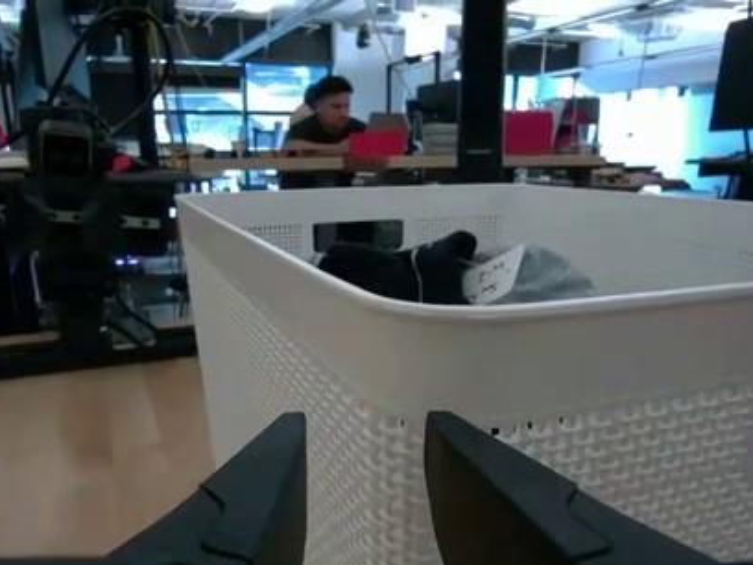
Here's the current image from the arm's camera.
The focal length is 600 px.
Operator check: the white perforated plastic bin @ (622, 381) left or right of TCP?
right
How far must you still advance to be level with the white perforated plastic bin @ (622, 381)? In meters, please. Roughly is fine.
0.02 meters
